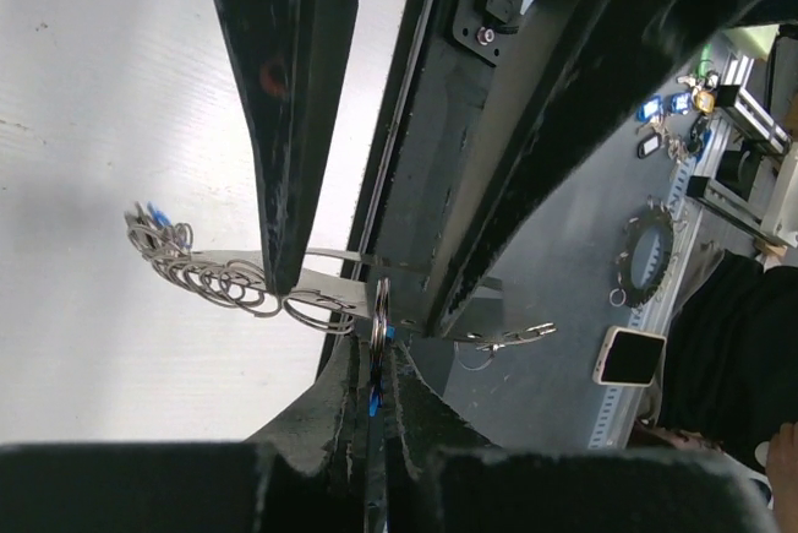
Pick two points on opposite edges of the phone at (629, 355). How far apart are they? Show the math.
Actual size: about 8.0 cm
Edge pixels: (622, 385), (636, 330)
Size in the image = sqrt((636 - 622)^2 + (385 - 330)^2) = 57 px
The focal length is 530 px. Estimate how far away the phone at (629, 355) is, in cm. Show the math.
Distance = focal length * actual size / size in the image = 530 * 8.0 / 57 = 74.4 cm
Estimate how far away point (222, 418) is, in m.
0.384
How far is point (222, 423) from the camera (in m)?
0.385
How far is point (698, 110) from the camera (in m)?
0.691
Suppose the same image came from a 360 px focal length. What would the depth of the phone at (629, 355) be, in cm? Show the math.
Distance = focal length * actual size / size in the image = 360 * 8.0 / 57 = 50.5 cm
